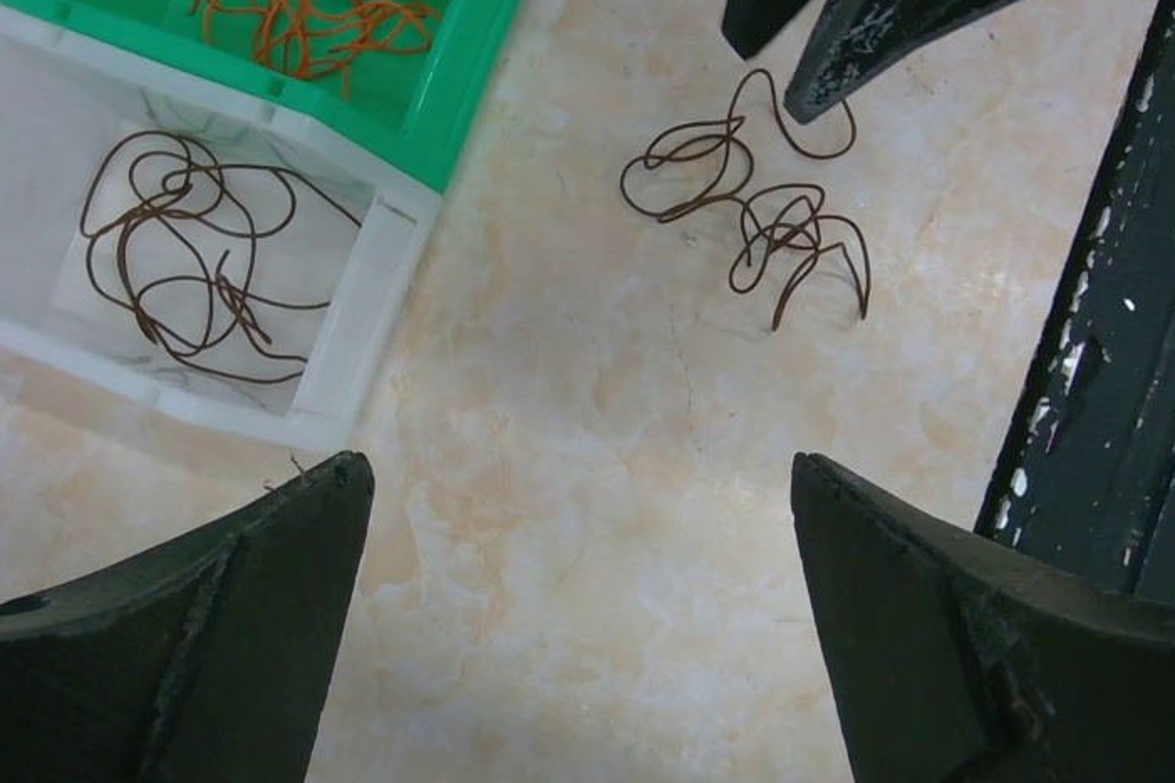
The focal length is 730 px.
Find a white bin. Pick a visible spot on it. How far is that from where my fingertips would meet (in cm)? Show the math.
Where the fingertips would meet: at (578, 475), depth ~ 14.9 cm
White bin: at (51, 94), depth ~ 30.2 cm
Ahead = object depth - fingertip depth = 30.2 - 14.9 = 15.3 cm
Right of the fingertips ~ -22.3 cm
Down from the fingertips ~ -14.0 cm
Straight-line distance = sqrt(ahead**2 + right**2 + down**2) = sqrt(15.3**2 + (-22.3)**2 + (-14.0)**2) = 30.5 cm
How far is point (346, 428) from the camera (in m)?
0.305
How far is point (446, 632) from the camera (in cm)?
32.8
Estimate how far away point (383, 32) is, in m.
0.341
